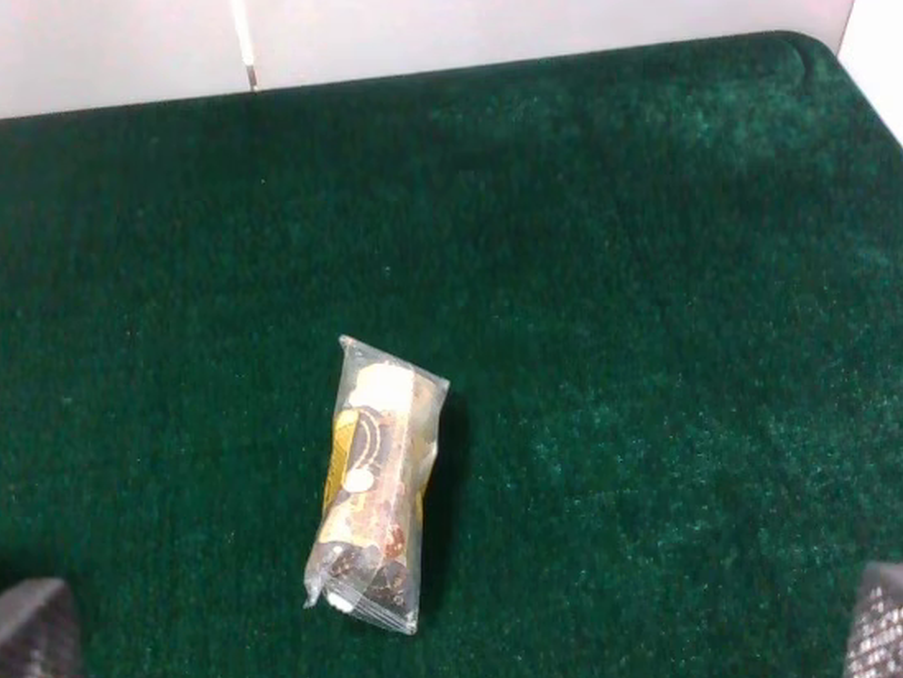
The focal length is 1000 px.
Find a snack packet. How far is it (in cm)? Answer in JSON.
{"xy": [364, 561], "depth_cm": 39.4}
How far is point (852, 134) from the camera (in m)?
0.611
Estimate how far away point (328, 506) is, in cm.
41.5
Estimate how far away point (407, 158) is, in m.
0.604
